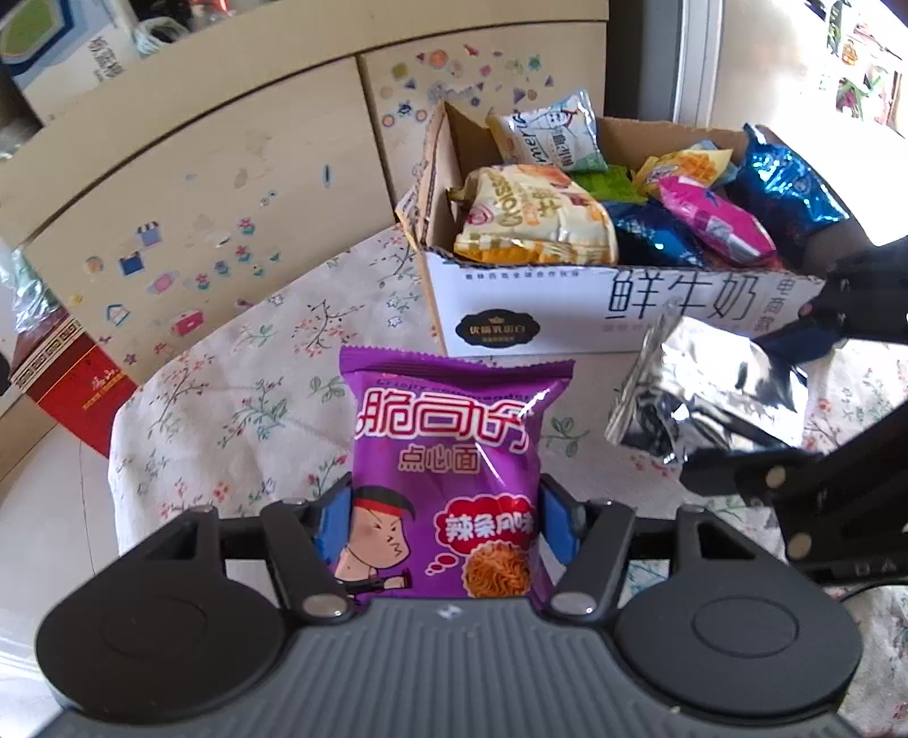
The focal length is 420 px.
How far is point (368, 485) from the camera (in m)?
0.131
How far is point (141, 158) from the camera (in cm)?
18.5
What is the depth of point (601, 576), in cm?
6.5
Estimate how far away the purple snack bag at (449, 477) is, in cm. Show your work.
Actual span ≈ 6.1 cm
Opposite edges: (351, 470), (539, 484)
Span in the image = √((539 − 351)² + (484 − 470)²) = 189 px
Depth = focal length × actual span / span in the image = 420 × 6.1 / 189 = 13.6 cm
